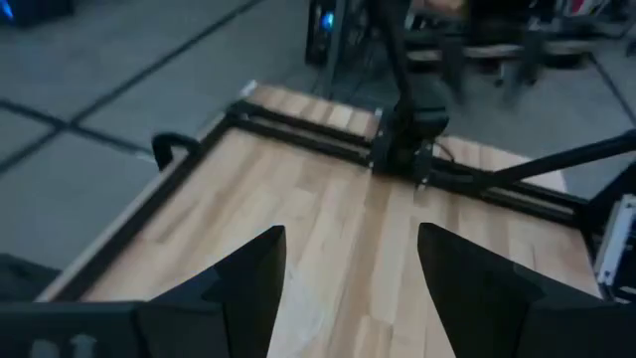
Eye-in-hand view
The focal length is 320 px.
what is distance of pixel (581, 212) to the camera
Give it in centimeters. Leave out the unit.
60.4
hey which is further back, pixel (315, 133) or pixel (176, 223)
pixel (315, 133)
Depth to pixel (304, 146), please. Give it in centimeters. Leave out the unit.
67.4
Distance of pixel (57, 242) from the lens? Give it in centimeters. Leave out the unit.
135.1
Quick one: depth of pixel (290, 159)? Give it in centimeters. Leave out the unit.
64.6
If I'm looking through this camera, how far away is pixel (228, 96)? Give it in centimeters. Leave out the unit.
222.7
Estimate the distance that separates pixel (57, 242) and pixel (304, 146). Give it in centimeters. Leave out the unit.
132.2
